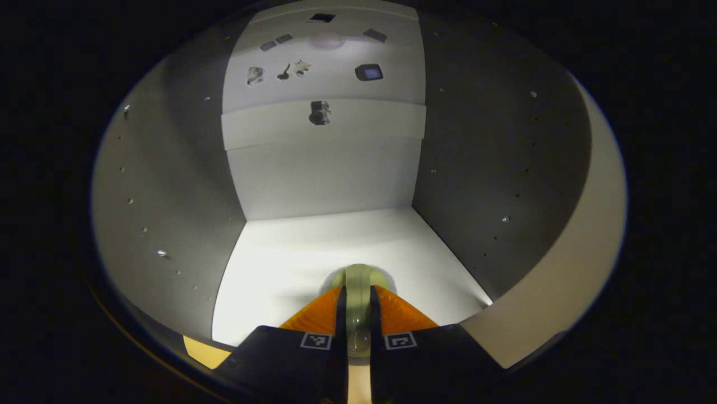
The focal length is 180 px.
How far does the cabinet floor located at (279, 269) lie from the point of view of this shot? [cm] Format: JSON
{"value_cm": 22.3}
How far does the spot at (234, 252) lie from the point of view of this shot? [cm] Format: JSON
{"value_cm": 24.1}
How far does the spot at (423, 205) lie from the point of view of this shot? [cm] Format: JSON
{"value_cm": 33.3}
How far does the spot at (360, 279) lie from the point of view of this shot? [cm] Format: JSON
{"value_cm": 14.4}
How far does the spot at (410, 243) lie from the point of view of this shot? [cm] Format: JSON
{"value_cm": 28.0}
